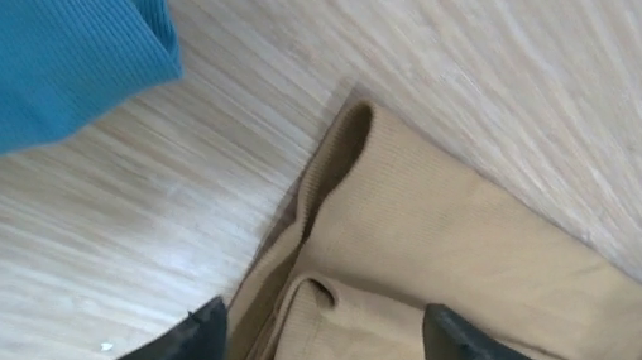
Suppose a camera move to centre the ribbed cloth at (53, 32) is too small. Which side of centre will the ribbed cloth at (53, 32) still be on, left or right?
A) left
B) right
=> A
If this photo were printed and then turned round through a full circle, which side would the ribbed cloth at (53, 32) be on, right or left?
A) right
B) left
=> B
